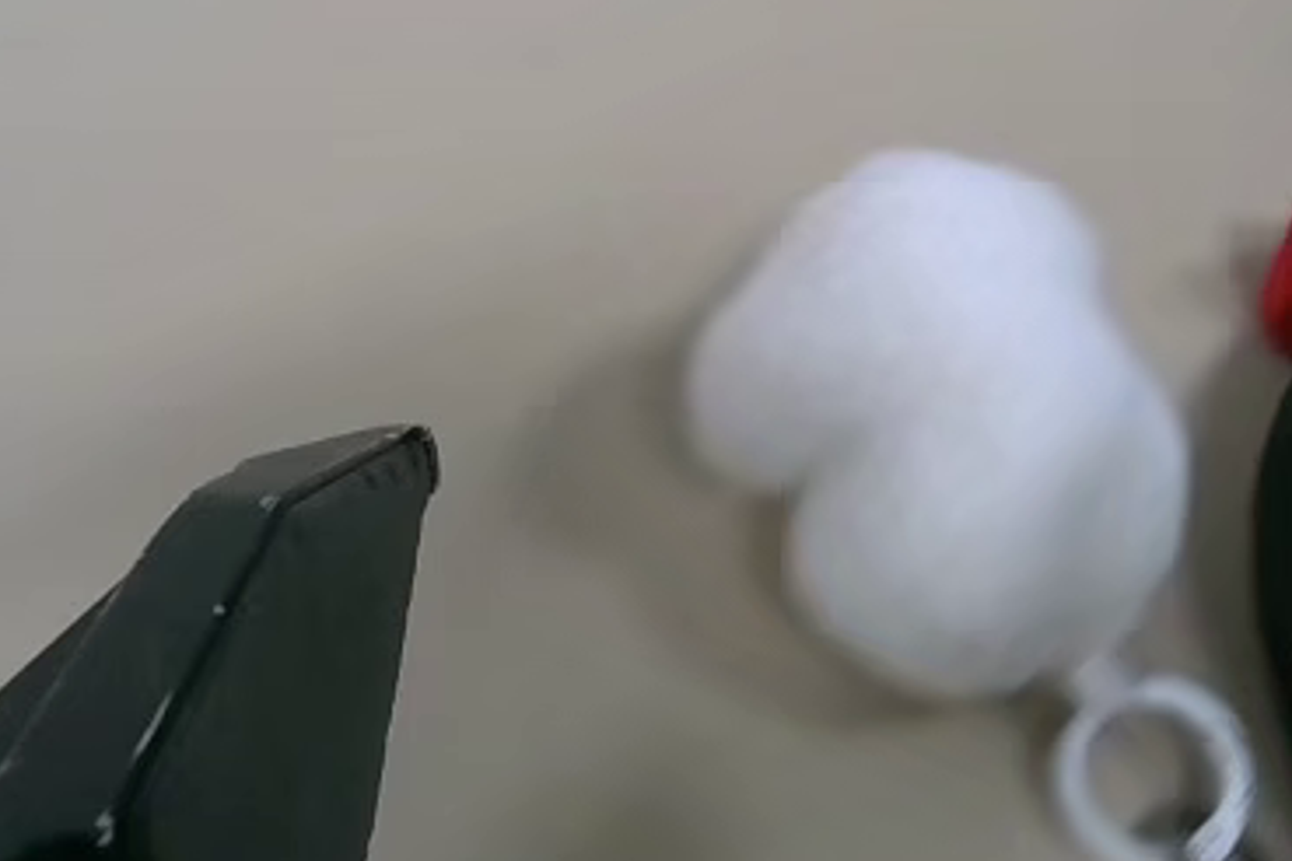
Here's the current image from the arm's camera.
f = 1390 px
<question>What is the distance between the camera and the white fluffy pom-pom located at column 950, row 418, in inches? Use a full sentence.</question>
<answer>The distance between the lens and the white fluffy pom-pom located at column 950, row 418 is 6.1 inches.</answer>
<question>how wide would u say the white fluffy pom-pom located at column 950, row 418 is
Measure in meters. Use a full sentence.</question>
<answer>To fit around the white fluffy pom-pom located at column 950, row 418, the fingers should spread 0.049 meters.</answer>
